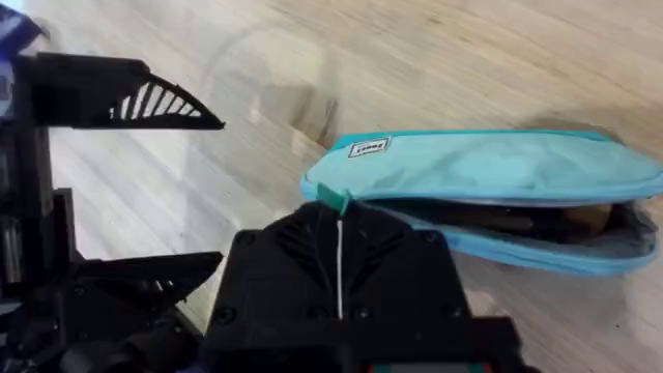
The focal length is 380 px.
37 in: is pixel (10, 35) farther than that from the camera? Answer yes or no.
No

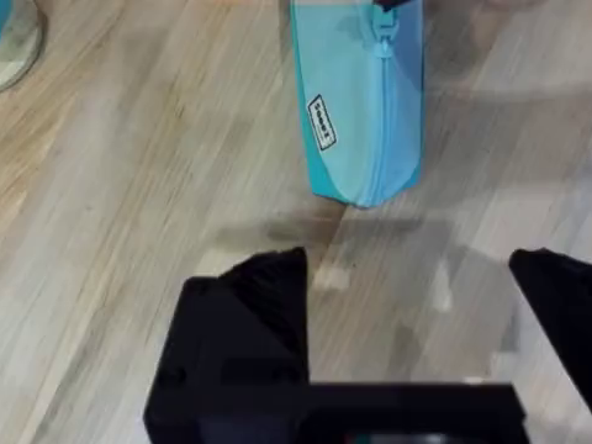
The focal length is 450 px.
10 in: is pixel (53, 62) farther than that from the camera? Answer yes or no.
Yes

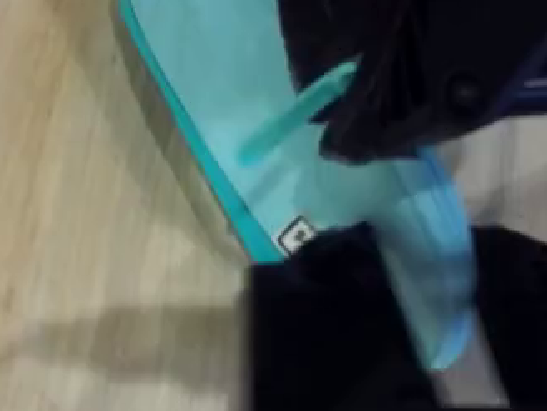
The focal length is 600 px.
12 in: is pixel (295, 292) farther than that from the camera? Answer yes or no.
No

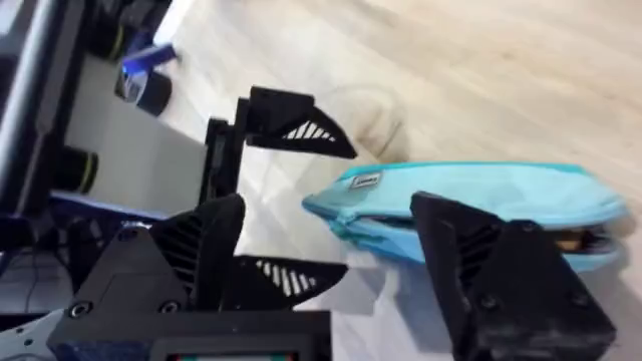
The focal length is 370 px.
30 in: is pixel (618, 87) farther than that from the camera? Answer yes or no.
No

